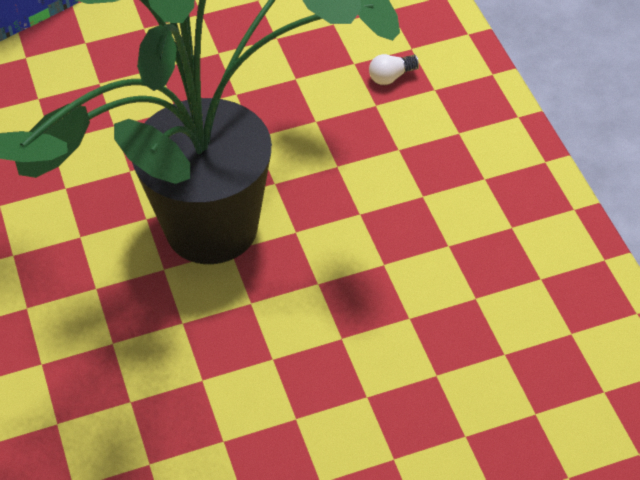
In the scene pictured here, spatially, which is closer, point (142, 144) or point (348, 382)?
point (142, 144)

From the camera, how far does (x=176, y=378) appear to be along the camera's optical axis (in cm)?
86.7

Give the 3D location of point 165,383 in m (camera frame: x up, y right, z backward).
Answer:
(-0.091, -0.097, -0.865)

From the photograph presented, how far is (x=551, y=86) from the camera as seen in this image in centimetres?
186.7

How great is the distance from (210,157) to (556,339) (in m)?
0.250

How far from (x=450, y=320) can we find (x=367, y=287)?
60mm

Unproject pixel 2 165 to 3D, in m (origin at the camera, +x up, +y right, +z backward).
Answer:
(0.053, -0.227, -0.982)

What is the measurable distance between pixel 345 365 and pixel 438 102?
0.241 metres

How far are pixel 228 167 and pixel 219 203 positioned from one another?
0.087 feet

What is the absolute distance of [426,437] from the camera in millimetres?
837

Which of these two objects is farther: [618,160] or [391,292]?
[618,160]

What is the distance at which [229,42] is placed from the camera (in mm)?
1056

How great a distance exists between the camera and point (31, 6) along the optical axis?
105.8 centimetres

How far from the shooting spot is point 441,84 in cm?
102.3

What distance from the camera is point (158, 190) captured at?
0.857 m

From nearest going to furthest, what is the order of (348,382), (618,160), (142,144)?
(142,144)
(348,382)
(618,160)

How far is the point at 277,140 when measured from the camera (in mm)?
992
